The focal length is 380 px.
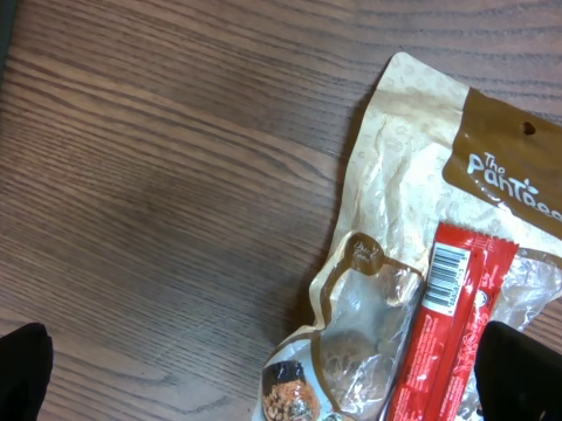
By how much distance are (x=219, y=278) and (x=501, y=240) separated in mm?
150

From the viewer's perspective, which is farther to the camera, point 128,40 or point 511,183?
point 128,40

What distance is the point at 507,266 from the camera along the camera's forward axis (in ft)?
0.611

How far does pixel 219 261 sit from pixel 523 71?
19.7 cm

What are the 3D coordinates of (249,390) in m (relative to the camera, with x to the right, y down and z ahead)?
(-0.020, 0.114, 0.238)

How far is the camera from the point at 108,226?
227mm

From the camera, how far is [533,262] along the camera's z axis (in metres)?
0.187

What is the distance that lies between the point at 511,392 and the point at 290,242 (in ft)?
0.490

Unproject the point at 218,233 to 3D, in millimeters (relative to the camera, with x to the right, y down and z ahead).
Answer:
(-38, 14, 226)

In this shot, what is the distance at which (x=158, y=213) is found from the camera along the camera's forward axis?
22.5cm

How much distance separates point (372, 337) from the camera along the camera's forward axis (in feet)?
0.679

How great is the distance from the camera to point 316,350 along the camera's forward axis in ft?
0.694

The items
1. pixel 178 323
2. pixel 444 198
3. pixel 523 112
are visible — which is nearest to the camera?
pixel 444 198

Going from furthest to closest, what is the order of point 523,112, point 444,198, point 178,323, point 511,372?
point 178,323 > point 523,112 > point 444,198 > point 511,372

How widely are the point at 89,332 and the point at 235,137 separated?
0.514 feet

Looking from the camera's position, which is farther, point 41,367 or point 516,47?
point 516,47

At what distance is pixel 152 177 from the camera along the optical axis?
0.728ft

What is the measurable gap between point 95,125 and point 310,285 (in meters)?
0.159

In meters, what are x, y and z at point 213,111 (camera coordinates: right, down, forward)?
(-0.039, -0.057, 0.216)

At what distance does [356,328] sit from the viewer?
0.211 metres

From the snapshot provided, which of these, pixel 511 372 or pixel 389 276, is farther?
pixel 389 276

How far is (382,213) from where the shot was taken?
19.6cm

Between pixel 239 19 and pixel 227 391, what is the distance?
8.81 inches
